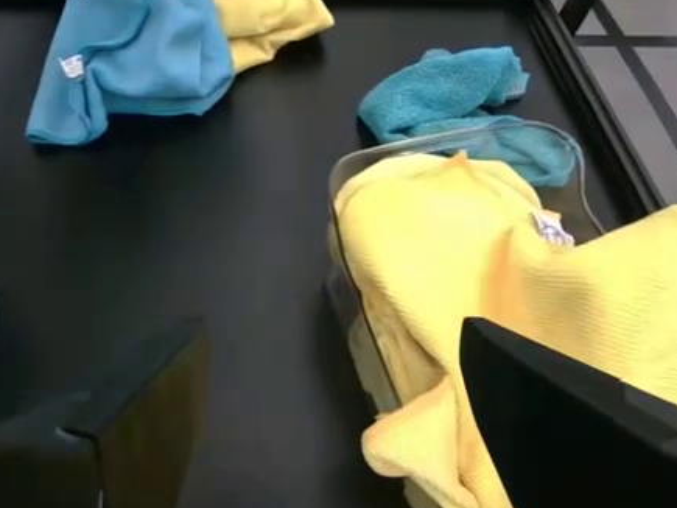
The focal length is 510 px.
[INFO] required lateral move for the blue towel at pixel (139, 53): Left
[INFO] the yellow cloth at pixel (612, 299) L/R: Right
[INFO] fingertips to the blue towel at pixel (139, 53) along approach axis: 35 cm
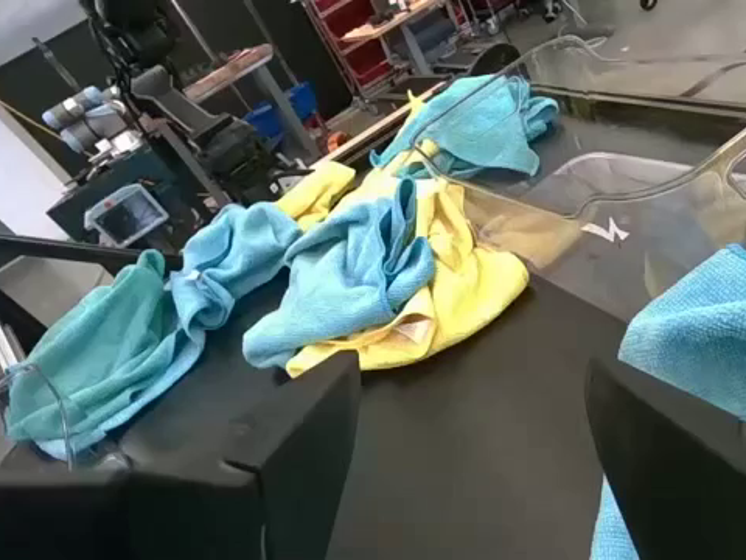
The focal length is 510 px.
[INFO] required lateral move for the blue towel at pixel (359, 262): Left
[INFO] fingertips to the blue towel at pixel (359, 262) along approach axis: 30 cm
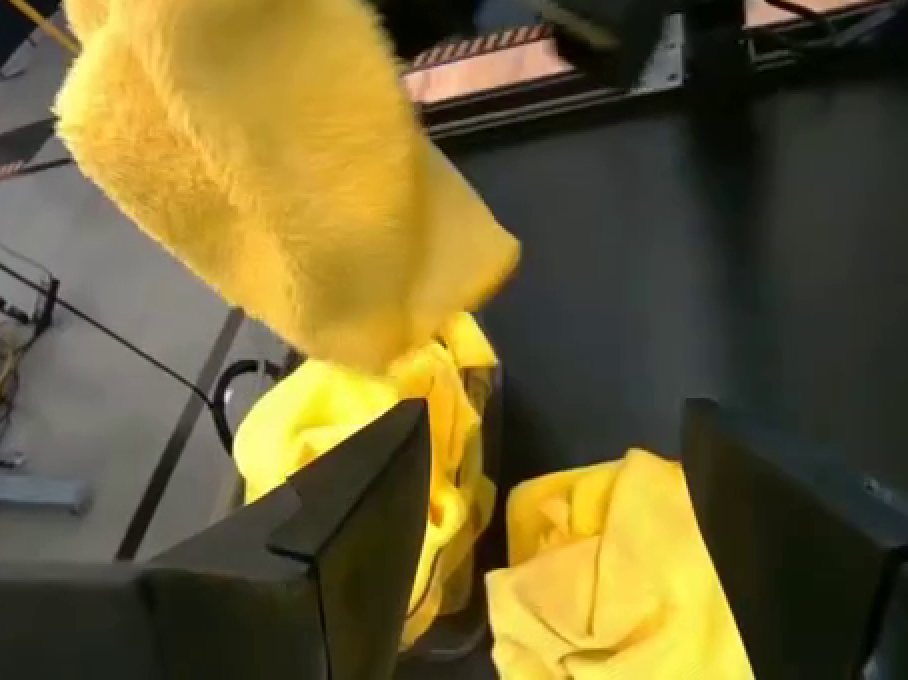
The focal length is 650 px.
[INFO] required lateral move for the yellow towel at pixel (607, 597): Right
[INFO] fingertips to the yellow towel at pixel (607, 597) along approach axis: 17 cm
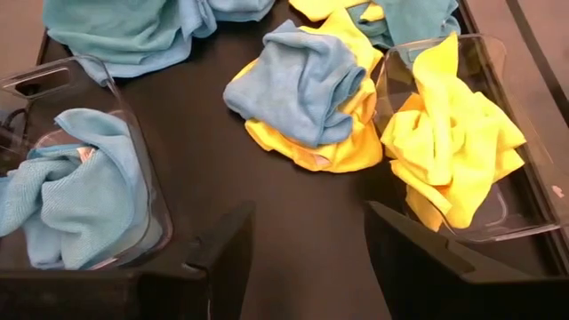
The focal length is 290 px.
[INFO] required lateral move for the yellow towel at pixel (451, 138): Right
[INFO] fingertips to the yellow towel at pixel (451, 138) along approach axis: 22 cm
